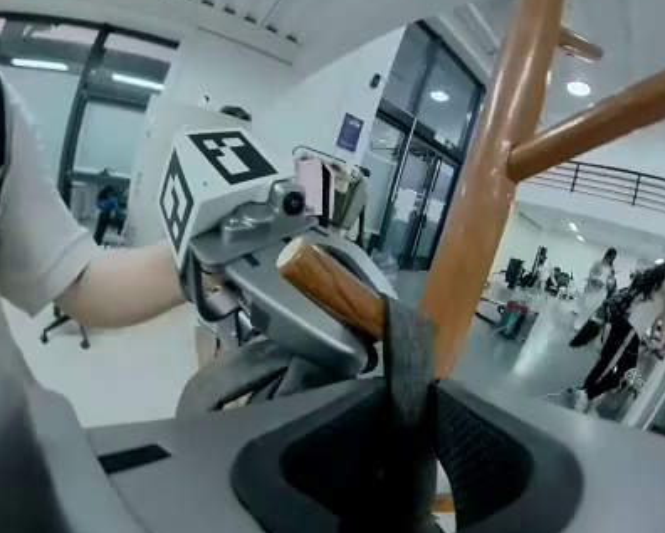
[request] When you look at this photo, can you tell me which of the two, the spot at pixel (251, 110) or the spot at pixel (533, 158), is positioned farther away from the camera that took it? Use a full sentence.
[reply] Comparing how far the spot at pixel (251, 110) and the spot at pixel (533, 158) are from the camera, the farther is the spot at pixel (251, 110).
[request] Estimate the camera's range to the peg @ (328, 286). A rough figure will do. Use a full sentence.
[reply] The image puts the peg @ (328, 286) at a depth of 0.1 m.
[request] What is the distance between the camera and the spot at pixel (454, 135)? A rough figure will do. Use a full sentence.
[reply] Relative to the camera, the spot at pixel (454, 135) sits at a depth of 4.2 m.
